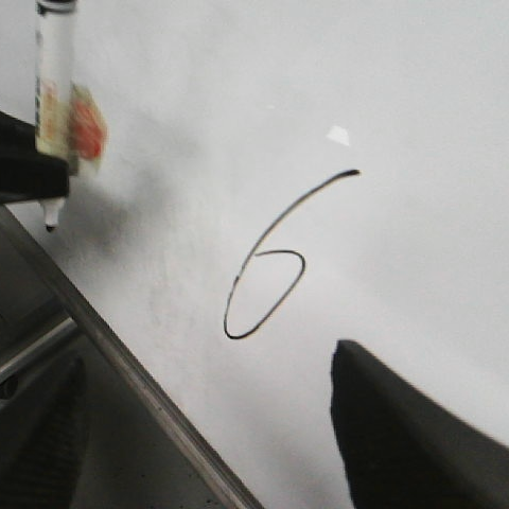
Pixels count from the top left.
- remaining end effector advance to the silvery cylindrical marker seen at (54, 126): 15.4 cm
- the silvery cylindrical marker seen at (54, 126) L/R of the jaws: left
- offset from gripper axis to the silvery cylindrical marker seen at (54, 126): 7.2 cm left; 3.6 cm up
